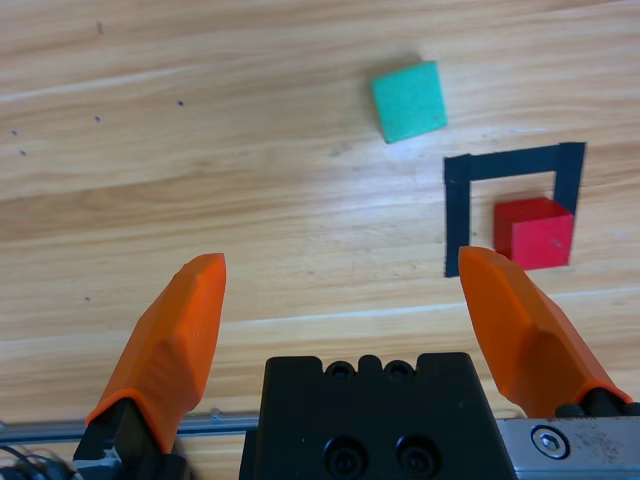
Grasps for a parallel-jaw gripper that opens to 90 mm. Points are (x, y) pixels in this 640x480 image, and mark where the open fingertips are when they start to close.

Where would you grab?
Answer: [[358, 114], [448, 85]]

